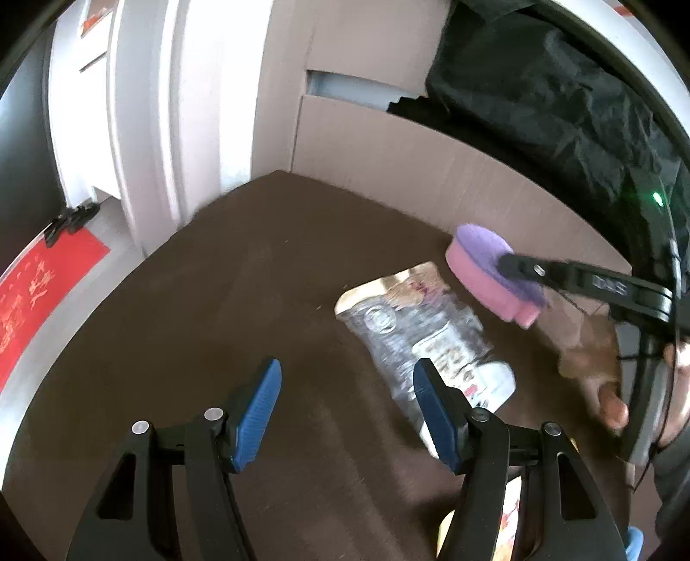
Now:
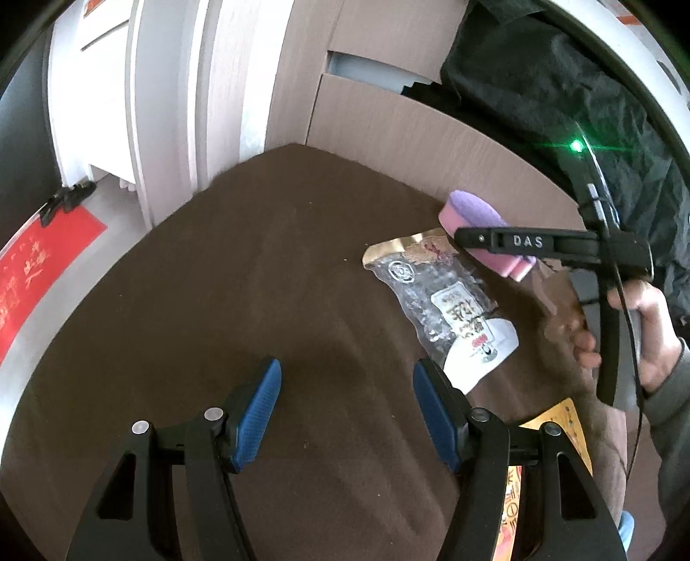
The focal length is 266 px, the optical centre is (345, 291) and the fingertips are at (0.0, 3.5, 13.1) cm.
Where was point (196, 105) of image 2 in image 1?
[171, 137]
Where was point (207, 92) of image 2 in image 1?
[180, 123]
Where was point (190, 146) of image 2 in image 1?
[169, 179]
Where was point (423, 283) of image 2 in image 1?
[404, 331]
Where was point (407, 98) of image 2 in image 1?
[392, 115]
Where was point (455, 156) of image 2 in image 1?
[446, 175]
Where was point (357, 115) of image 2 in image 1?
[341, 137]
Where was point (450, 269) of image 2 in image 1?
[438, 311]
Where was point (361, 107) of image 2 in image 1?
[345, 128]
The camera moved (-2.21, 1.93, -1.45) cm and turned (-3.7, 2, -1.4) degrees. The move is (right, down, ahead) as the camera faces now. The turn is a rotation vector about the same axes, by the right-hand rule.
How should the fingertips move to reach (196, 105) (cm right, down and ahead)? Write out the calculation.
In image 1: (171, 137)
Lens distortion: too large to triangulate
Estimated depth ≈ 16.4 cm
Right of the camera ≈ -13.2 cm
Down from the camera ≈ -16.4 cm
From the fingertips = (right, down, depth) - fingertips = (-13.2, -16.4, 16.4) - (0.0, 3.5, 13.1) = (-13.2, -19.9, 3.3) cm
Between the fingers? no
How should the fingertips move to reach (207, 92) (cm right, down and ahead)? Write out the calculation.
In image 1: (180, 123)
Lens distortion: too large to triangulate
Estimated depth ≈ 15.7 cm
Right of the camera ≈ -11.9 cm
Down from the camera ≈ -17.2 cm
From the fingertips = (right, down, depth) - fingertips = (-11.9, -17.2, 15.7) - (0.0, 3.5, 13.1) = (-11.9, -20.7, 2.6) cm
Between the fingers? no
